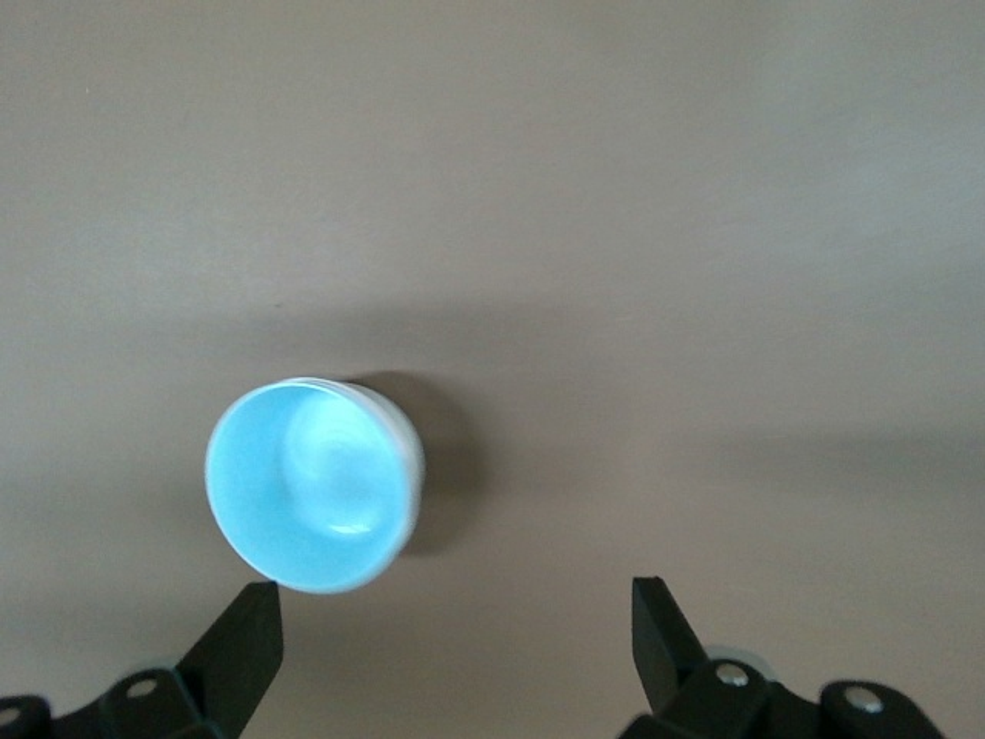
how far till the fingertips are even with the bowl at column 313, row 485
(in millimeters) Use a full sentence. The gripper's remaining advance to be level with the bowl at column 313, row 485 is 202 mm.
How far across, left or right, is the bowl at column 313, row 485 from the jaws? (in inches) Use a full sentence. The off-center distance of the bowl at column 313, row 485 from the gripper centerline is 4.0 in to the left.
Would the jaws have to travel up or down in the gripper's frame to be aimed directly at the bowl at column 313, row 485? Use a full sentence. For pointing at the bowl at column 313, row 485, the required vertical shift in the gripper's own frame is down.
